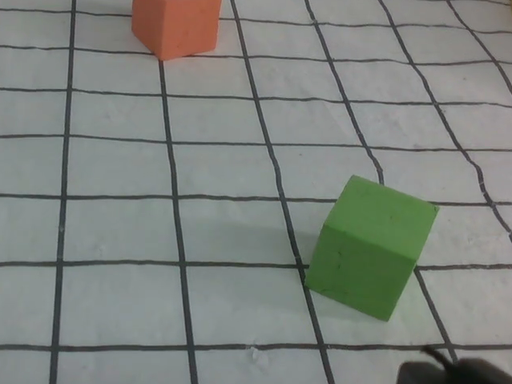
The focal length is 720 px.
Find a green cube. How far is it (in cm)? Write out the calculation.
Location: (370, 248)
Edges: (345, 304), (392, 189)
Size in pixels = √((392 − 345)² + (304 − 189)²) = 124 px
True size ≈ 5.1 cm
Depth = focal length × true size ÷ size in pixels = 720 × 5.1 ÷ 124 = 29.6 cm
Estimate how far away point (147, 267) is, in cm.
31.5
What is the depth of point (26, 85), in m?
0.408
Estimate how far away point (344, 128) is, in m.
0.405
